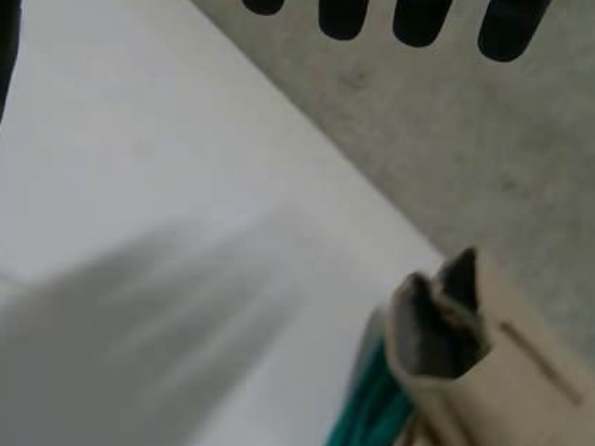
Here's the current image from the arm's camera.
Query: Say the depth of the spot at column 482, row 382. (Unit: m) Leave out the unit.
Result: 0.221
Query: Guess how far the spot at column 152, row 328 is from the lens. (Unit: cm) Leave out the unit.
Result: 25.6
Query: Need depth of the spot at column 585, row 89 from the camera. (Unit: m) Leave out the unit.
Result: 0.585
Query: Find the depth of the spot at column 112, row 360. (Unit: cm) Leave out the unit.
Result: 22.7
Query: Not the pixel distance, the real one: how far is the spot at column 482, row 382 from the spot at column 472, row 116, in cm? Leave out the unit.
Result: 45.5
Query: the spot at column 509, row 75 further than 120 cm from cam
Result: no
